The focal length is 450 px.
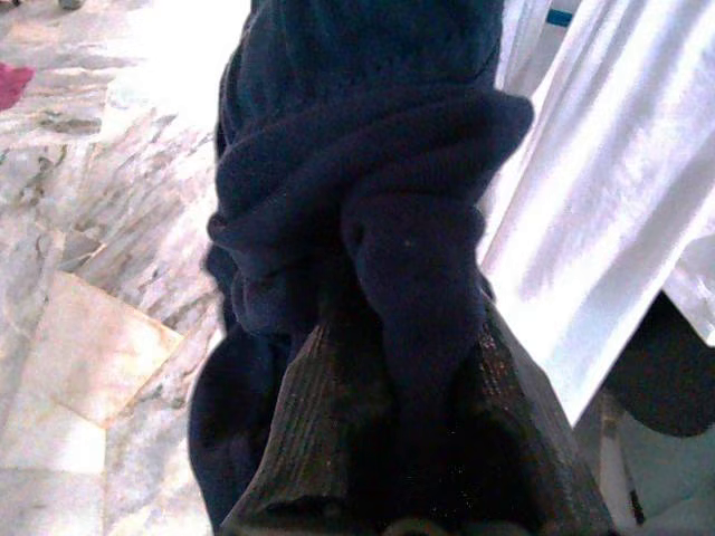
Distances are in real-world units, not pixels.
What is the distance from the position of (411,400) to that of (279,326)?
42mm

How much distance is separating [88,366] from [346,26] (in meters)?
0.949

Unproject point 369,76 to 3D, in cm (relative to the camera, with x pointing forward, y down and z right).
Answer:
(7.2, -2.9, 0.2)

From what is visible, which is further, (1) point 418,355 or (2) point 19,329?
(2) point 19,329

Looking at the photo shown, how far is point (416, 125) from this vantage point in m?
0.067

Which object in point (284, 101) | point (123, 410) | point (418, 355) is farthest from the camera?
point (123, 410)

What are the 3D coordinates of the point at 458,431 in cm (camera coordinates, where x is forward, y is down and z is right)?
(5.9, 2.2, 1.3)

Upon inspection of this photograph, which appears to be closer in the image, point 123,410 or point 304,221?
point 304,221

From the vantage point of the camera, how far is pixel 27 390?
2.660ft

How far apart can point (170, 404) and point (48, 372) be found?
9.61 inches

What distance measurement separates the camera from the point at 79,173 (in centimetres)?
117.2

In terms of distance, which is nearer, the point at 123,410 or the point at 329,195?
the point at 329,195

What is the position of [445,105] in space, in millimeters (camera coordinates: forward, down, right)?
(68, -23, 13)

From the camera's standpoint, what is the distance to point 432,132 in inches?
2.65

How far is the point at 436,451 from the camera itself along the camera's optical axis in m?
0.061

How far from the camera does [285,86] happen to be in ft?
0.266

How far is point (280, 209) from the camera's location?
0.080 meters

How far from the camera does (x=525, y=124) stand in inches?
2.77

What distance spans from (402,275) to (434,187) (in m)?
0.015

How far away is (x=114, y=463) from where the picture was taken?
740 millimetres

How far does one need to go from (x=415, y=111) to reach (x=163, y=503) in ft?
2.685

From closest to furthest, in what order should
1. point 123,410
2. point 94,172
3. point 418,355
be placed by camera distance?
point 418,355, point 123,410, point 94,172
